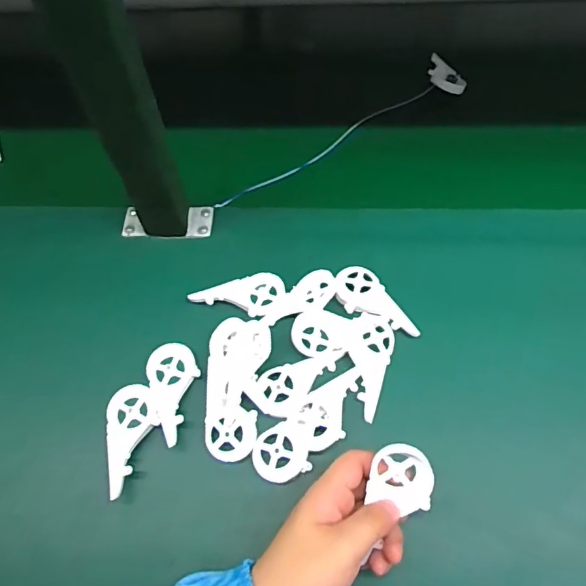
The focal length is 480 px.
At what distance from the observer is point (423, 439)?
443mm

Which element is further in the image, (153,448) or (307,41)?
(307,41)

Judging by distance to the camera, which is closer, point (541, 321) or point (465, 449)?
point (465, 449)

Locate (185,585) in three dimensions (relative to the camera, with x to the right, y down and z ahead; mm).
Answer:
(-79, 213, 357)

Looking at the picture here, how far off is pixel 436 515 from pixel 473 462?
5.9cm

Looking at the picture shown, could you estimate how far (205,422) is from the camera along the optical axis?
42.5 centimetres

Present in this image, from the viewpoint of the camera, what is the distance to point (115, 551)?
15.49 inches

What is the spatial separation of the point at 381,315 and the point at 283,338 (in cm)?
9.9

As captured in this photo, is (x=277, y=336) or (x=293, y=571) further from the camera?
(x=277, y=336)

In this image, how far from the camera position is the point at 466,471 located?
1.428ft

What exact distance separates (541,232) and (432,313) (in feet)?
0.54

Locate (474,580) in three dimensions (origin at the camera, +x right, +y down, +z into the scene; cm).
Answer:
(13.9, 22.0, 38.5)

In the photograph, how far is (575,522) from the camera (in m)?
0.41

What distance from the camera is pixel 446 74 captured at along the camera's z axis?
632 mm

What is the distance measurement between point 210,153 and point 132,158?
0.422ft

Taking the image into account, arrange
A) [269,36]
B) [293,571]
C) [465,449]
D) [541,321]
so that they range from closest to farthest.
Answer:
[293,571], [465,449], [541,321], [269,36]

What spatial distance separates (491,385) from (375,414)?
12.1 cm

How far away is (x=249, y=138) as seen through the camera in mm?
575

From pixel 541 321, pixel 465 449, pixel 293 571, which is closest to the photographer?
pixel 293 571

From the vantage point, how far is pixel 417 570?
1.275 ft

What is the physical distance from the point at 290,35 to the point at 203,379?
1.09m

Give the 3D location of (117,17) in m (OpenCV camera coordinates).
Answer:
(-0.122, -0.191, 0.322)

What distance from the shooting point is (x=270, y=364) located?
44.9cm
